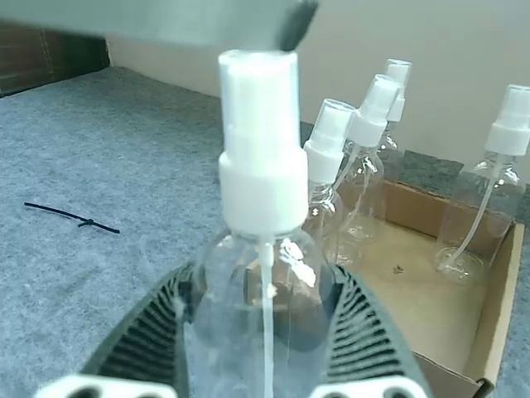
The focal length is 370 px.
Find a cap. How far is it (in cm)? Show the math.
Location: (323, 148)
Edge pixels: (313, 181), (340, 101)
Size in the image = sqrt((340 - 313)^2 + (181 - 101)^2) = 84 px
True size: about 4.4 cm
Distance = focal length * true size / size in the image = 370 * 4.4 / 84 = 19.4 cm
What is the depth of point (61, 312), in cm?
25.8
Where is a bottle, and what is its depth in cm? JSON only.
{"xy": [489, 191], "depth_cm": 25.0}
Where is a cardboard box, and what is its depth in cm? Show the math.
Location: (453, 325)
Edge pixels: (356, 269), (508, 321)
Size in the image = sqrt((508 - 356)^2 + (321 - 269)^2) = 161 px
True size: about 10.8 cm
Distance = focal length * true size / size in the image = 370 * 10.8 / 161 = 24.8 cm
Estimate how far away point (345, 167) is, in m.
0.255
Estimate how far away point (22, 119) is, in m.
0.512
